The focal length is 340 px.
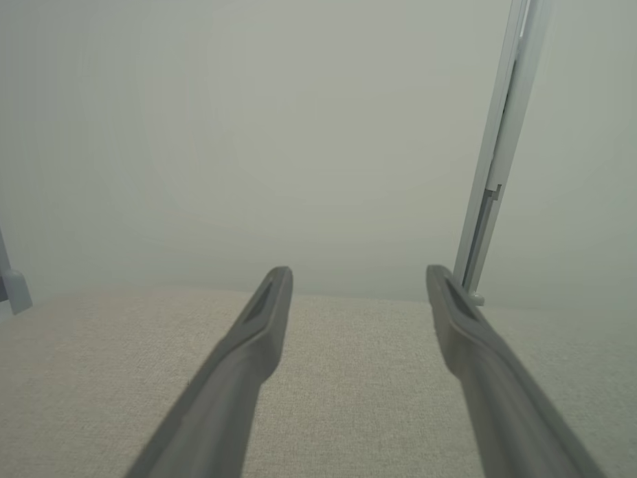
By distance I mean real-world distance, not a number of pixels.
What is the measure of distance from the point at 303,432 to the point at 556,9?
0.829 m

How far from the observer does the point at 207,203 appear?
2.431ft

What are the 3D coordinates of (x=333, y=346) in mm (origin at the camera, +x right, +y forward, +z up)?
(16, 354, -115)

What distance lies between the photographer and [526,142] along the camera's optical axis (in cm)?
66.7

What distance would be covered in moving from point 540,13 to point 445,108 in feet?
0.822

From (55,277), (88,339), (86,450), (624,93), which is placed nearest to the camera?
(86,450)

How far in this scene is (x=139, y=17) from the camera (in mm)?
656

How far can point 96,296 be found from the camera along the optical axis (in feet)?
1.520

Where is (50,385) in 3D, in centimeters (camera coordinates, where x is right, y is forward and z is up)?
(-22.6, 30.2, -12.4)

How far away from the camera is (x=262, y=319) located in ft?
0.268

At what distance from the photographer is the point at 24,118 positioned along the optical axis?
28.28 inches

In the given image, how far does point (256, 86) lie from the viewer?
26.62 inches

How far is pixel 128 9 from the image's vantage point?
0.654 metres

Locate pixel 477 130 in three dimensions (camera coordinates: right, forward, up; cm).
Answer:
(32.9, 66.9, 22.6)

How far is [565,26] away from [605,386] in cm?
67.3

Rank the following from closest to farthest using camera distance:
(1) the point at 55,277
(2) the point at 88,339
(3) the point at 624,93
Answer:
(2) the point at 88,339
(3) the point at 624,93
(1) the point at 55,277

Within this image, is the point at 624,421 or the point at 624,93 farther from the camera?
the point at 624,93

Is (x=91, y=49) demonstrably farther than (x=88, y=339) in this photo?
Yes

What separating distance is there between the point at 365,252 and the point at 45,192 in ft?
2.210

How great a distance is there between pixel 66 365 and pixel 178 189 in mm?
467

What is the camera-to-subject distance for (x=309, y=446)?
24.2 cm

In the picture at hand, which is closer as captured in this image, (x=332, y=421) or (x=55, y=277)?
(x=332, y=421)

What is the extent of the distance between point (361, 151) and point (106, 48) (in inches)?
20.03
